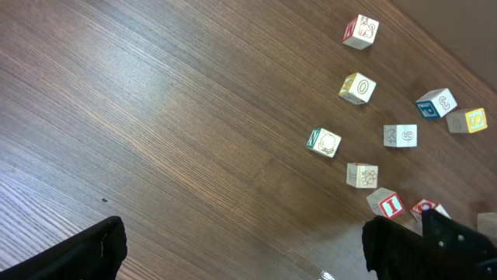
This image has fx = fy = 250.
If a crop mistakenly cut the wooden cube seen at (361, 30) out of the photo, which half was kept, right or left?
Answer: left
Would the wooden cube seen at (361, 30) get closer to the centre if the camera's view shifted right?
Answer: yes
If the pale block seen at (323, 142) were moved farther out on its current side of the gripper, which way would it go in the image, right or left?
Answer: right
